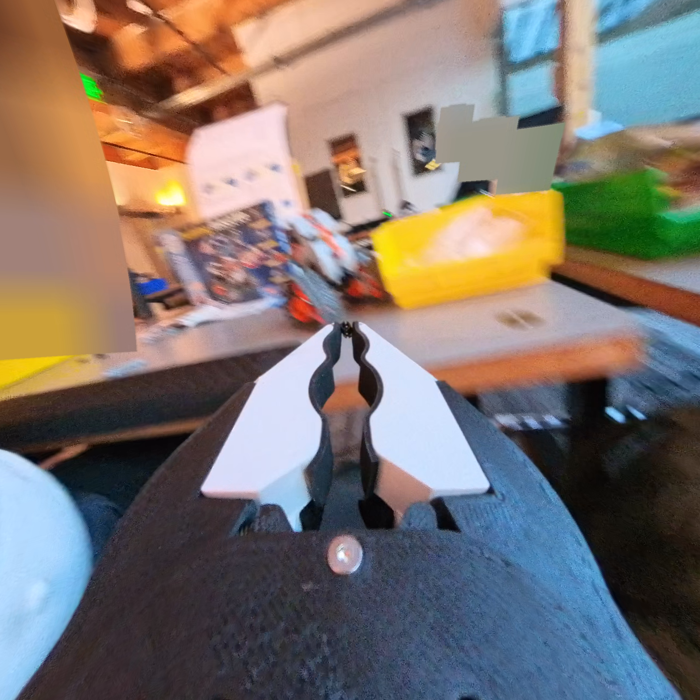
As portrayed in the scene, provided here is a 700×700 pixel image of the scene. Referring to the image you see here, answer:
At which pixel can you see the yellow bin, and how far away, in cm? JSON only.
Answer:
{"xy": [466, 265], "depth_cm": 36.6}

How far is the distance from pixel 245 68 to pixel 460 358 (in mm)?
5972

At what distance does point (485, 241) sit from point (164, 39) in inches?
205.98

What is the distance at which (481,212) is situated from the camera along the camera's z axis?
38.5 centimetres

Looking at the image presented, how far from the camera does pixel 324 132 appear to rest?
4.267m

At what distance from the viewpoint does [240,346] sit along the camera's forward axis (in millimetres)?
465

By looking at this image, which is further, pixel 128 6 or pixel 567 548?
pixel 128 6

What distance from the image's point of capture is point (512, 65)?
3.391 m

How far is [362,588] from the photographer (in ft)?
0.152

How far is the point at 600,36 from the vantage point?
3.163 metres

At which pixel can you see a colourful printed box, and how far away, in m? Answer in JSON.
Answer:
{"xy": [234, 257], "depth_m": 0.742}

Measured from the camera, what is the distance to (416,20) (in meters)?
3.643

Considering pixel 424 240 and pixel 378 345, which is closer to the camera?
pixel 378 345

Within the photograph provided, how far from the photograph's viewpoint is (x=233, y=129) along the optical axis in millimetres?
837

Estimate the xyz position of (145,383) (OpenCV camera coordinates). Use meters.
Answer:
(-0.240, 0.040, 0.345)

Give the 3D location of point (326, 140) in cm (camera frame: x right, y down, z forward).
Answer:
(-35.0, -307.7, 430.7)

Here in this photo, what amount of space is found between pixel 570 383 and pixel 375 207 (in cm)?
486.9

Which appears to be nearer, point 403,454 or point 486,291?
point 403,454

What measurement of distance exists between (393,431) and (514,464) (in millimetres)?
29

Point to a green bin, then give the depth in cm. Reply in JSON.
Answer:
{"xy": [625, 223], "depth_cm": 37.7}
